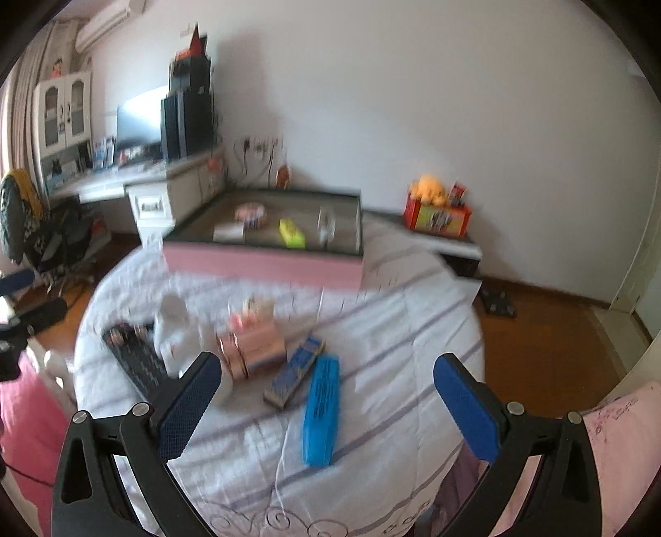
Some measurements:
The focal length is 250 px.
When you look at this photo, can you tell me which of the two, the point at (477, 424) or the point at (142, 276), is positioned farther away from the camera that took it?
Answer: point at (142, 276)
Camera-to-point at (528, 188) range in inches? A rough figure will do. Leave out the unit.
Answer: 44
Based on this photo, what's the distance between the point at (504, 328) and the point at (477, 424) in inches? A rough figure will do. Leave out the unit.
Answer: 62
